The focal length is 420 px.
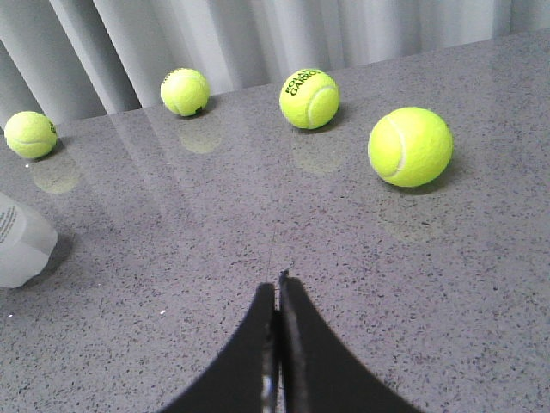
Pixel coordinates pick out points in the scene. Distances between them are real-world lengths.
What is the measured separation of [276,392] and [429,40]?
0.631m

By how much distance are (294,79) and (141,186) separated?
0.687ft

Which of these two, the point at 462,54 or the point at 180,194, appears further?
the point at 462,54

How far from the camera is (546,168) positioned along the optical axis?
34.2 centimetres

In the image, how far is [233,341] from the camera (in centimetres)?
8.3

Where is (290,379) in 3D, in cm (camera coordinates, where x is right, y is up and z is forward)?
(0.4, -3.7, 8.6)

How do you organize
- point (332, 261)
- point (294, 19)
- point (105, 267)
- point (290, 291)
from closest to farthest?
point (290, 291)
point (332, 261)
point (105, 267)
point (294, 19)

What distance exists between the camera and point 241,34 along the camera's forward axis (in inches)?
24.72

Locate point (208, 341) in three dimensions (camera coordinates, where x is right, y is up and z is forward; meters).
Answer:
(-0.043, -0.098, 0.288)

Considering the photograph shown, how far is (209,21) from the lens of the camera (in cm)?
60.9

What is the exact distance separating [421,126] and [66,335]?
317 millimetres

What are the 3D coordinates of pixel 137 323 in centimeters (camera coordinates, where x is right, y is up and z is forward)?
(-10.0, -9.5, 31.7)

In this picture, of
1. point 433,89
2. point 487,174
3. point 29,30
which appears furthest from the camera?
point 29,30

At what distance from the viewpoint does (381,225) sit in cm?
33.5

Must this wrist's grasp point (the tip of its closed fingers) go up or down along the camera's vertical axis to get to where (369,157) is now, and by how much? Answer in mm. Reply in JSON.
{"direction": "up", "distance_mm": 66}

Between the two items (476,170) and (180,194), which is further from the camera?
(180,194)

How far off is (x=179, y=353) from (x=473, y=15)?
55.2 centimetres

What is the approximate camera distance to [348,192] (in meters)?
0.380

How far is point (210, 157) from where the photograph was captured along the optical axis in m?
0.498

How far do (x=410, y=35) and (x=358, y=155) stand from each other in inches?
10.81

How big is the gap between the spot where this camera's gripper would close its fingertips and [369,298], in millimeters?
182

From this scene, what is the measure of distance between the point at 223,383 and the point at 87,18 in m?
0.700

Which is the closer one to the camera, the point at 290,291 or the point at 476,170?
the point at 290,291

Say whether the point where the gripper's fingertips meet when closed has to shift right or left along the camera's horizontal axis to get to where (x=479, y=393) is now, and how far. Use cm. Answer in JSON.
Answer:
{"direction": "right", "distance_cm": 10.4}

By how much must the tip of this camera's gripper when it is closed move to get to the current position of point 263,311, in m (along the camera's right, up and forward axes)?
(-0.005, 0.006, -0.022)

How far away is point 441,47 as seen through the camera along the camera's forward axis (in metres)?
0.602

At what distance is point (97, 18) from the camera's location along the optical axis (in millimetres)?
650
